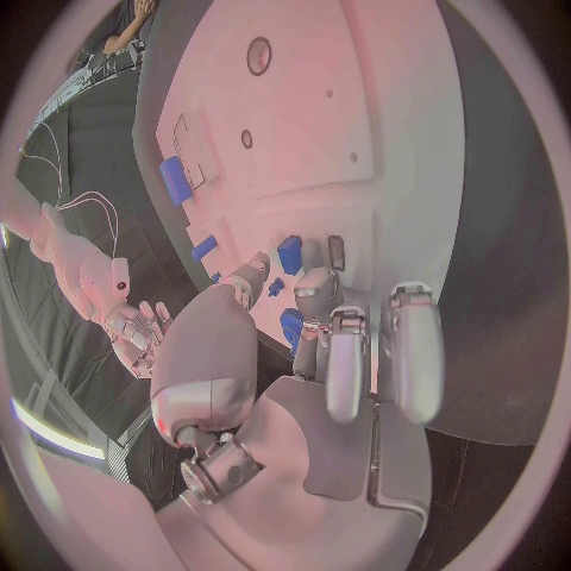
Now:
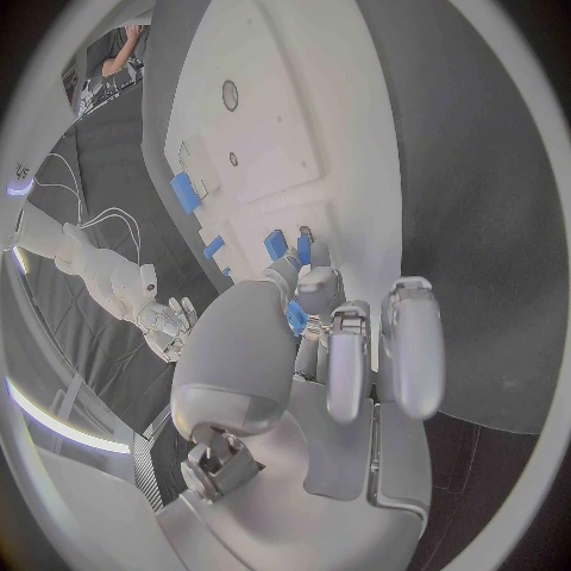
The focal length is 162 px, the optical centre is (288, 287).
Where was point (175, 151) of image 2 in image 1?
[169, 130]
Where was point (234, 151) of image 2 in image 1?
[250, 129]
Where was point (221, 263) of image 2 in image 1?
[211, 268]
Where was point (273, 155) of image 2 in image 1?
[309, 138]
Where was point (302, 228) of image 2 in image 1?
[332, 238]
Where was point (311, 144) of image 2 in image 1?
[369, 134]
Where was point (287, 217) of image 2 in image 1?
[313, 221]
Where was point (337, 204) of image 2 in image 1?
[384, 214]
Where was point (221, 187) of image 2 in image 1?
[223, 176]
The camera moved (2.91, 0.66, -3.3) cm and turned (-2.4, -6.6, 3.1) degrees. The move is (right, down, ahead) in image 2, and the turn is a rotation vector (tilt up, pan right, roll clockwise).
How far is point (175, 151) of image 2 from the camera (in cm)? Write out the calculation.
In image 1: (169, 130)
Lens distortion: too large to triangulate
Depth by eye ≈ 21.1 cm
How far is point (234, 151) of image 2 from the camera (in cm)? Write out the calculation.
In image 1: (250, 129)
Lens distortion: too large to triangulate
Depth by eye ≈ 12.9 cm
